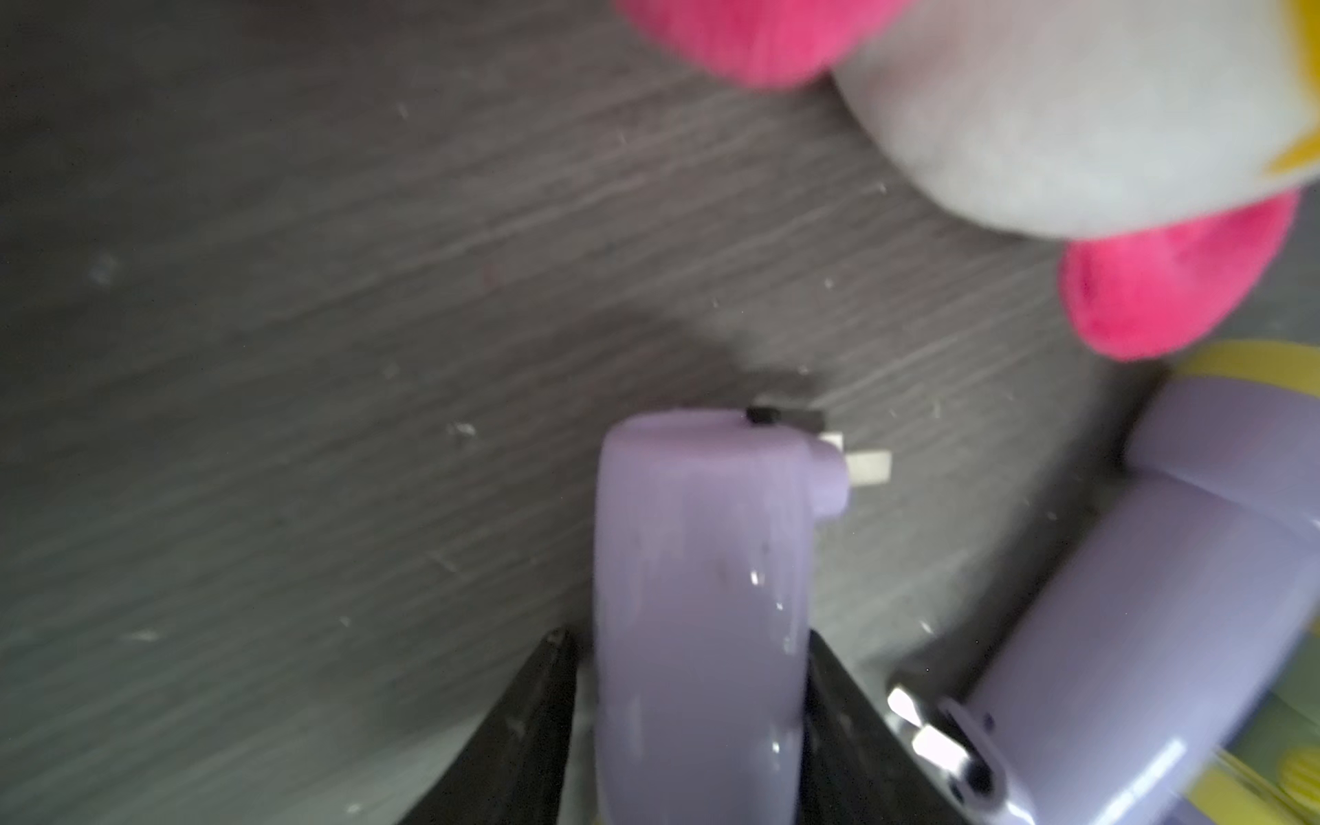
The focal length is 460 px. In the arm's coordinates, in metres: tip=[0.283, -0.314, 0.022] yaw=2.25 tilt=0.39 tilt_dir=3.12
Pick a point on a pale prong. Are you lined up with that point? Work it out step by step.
Pale prong: pixel (868, 471)
Going straight down, the gripper lands at: (673, 657)
Gap right in the image ~ 0.047 m
Gap up in the image ~ 0.033 m
Image right, in the arm's axes = (cos(yaw), sin(yaw)) = (cos(2.25), sin(2.25)) = (-0.628, 0.778)
Image up, in the arm's axes = (-sin(yaw), cos(yaw)) = (-0.778, -0.628)
Move = gap right * image right + gap up * image up = 0.047 * (-0.628, 0.778) + 0.033 * (-0.778, -0.628) = (-0.055, 0.016) m
New position = tip + move = (0.283, -0.314) + (-0.055, 0.016) = (0.228, -0.298) m
Distance to move = sqrt((-0.055)**2 + 0.016**2) = 0.057 m
Lined up (within 0.02 m)? 0.057 >= 0.02, so no
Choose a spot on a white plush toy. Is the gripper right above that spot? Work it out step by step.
White plush toy: pixel (1071, 107)
Going straight down, the gripper lands at: (673, 657)
Gap right in the image ~ 0.031 m
Gap up in the image ~ 0.085 m
Image right, in the arm's axes = (cos(yaw), sin(yaw)) = (cos(2.25), sin(2.25)) = (-0.628, 0.778)
Image up, in the arm's axes = (-sin(yaw), cos(yaw)) = (-0.778, -0.628)
Move = gap right * image right + gap up * image up = 0.031 * (-0.628, 0.778) + 0.085 * (-0.778, -0.628) = (-0.086, -0.029) m
New position = tip + move = (0.283, -0.314) + (-0.086, -0.029) = (0.197, -0.343) m
Distance to move = sqrt((-0.086)**2 + (-0.029)**2) = 0.091 m
Lined up (within 0.02 m)? 0.091 >= 0.02, so no
